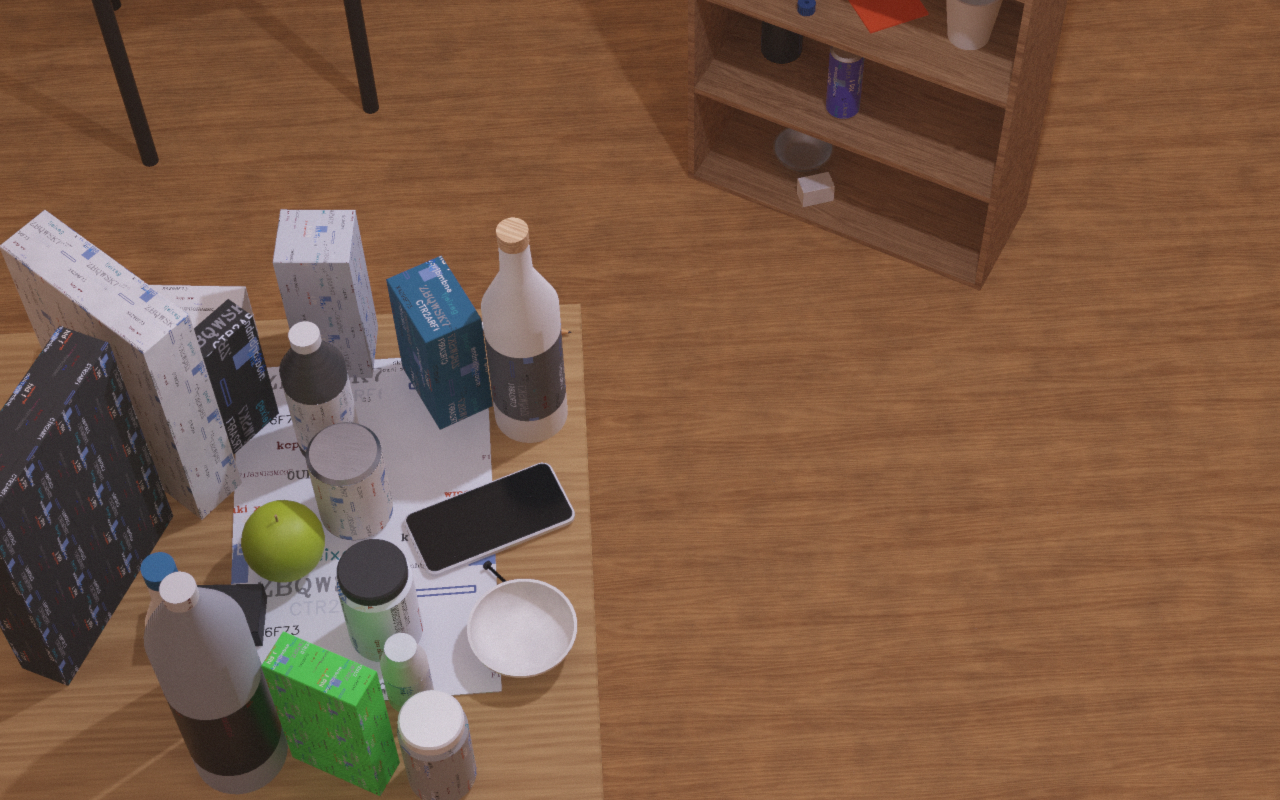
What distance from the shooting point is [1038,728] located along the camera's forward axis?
3026mm

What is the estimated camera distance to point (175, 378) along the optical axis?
6.633ft

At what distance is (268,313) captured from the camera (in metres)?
3.46

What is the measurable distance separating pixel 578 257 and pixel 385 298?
1.041 feet

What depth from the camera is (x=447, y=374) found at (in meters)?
2.19

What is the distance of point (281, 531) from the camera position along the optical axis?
6.893 ft

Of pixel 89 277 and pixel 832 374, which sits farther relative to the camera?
pixel 832 374

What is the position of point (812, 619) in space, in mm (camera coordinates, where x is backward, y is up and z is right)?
(-3130, -316, 248)

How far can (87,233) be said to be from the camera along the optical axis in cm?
356.1

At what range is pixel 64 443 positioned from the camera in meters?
1.94

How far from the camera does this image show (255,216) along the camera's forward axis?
3575 millimetres

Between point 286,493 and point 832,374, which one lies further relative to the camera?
point 832,374

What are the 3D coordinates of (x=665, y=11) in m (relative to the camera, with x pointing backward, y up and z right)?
(-3.824, 0.683, 0.045)

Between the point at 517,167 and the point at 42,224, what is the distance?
163.4cm

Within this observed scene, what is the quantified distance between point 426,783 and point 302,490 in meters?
0.38

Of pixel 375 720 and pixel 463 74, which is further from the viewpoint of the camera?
pixel 463 74

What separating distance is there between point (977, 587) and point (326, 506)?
51.44 inches
